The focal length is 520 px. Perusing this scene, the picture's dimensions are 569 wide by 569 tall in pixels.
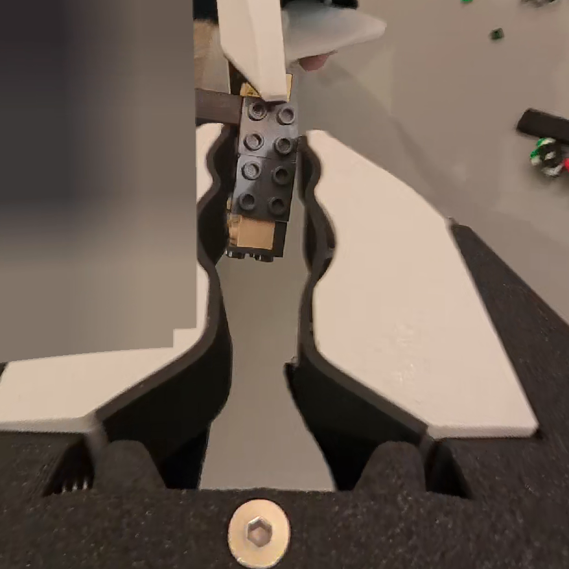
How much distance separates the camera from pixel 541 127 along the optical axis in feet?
1.119

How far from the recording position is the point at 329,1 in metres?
0.179

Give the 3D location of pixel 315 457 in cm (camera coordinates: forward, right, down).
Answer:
(34.0, 1.7, 9.5)

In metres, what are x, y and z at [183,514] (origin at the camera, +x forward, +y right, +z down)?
(0.056, -0.010, 0.021)

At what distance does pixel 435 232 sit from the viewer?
3.66 inches

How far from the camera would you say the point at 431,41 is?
0.400m

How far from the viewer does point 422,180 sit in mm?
368

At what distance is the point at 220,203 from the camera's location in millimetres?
102

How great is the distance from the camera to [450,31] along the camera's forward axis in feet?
1.305

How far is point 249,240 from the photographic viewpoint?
14.1cm

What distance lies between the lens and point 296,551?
0.181ft

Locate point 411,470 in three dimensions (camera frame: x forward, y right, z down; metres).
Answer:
(0.064, 0.014, 0.019)
